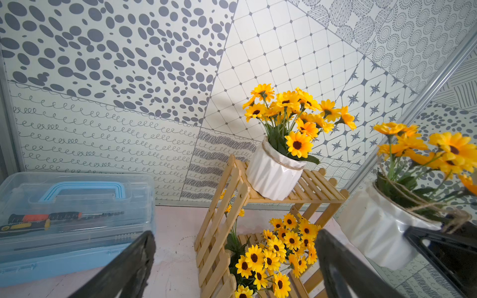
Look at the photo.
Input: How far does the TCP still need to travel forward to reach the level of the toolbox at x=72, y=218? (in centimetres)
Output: About 16.7 cm along the axis.
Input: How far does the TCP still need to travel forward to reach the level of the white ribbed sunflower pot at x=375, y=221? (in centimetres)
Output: About 9.8 cm along the axis.
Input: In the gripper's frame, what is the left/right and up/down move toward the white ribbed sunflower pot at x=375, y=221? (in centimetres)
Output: Move the gripper 19.3 cm to the right and 10.5 cm down.
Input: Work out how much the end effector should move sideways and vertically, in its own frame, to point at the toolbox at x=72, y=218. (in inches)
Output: The alignment correction needed for the toolbox at x=72, y=218 in the gripper's frame is 12.5 in to the left and 7.0 in down.
